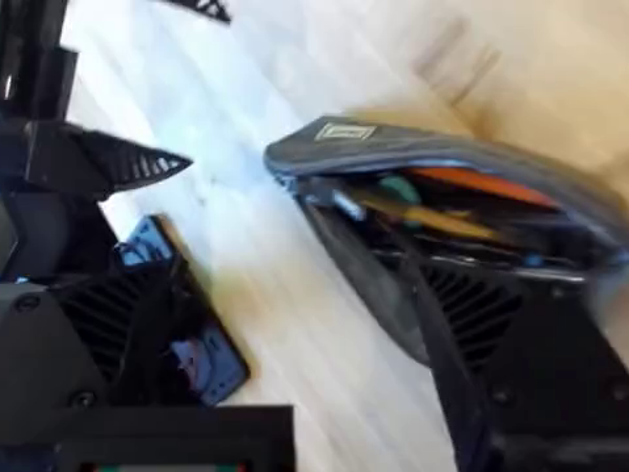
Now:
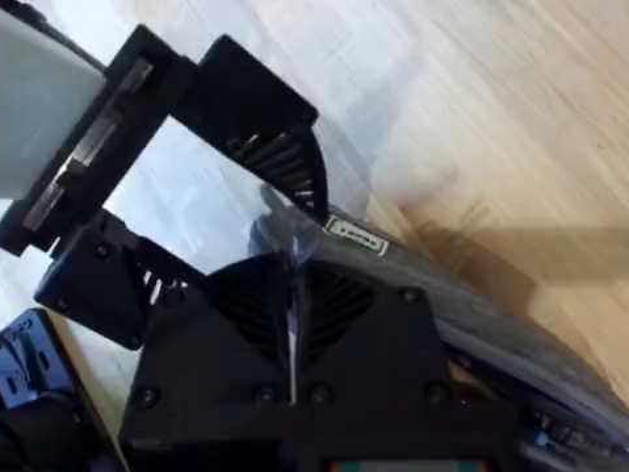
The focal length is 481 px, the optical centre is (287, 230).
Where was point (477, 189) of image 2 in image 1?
[489, 31]
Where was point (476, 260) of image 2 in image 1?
[493, 104]
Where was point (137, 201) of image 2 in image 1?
[205, 114]
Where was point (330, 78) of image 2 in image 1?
out of view
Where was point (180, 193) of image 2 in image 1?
[235, 99]
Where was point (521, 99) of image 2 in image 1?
out of view
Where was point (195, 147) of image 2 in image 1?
[240, 55]
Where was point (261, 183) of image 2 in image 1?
hidden
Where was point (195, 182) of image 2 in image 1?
[244, 86]
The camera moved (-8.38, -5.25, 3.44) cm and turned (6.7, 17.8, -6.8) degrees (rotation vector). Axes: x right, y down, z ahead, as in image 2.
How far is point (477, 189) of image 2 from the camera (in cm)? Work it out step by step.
Match in image 1: (489, 31)
Lens distortion: small
Corrected for the turn = (489, 31) rotated by (-6.7, -17.8, 6.8) degrees = (341, 121)
Disparity in x = 341 - 477 = -136 px
Pixels from centre = 341 - 287 = 54 px
Depth = (focal length * move right - pixels from centre * move ahead) / disparity = (481 * (-8.38) - 54 * 3.44) / (-136) = (-4030.78 - 185.76) / (-136) = -4216.54 / (-136) = 31.0 cm
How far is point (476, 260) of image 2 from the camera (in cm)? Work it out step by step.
Match in image 1: (493, 104)
Lens distortion: small
Corrected for the turn = (493, 104) rotated by (-6.7, -17.8, 6.8) degrees = (339, 185)
Disparity in x = 339 - 476 = -137 px
Pixels from centre = 339 - 287 = 52 px
Depth = (focal length * move right - pixels from centre * move ahead) / disparity = (481 * (-8.38) - 52 * 3.44) / (-137) = (-4030.78 - 178.88) / (-137) = -4209.66 / (-137) = 30.7 cm
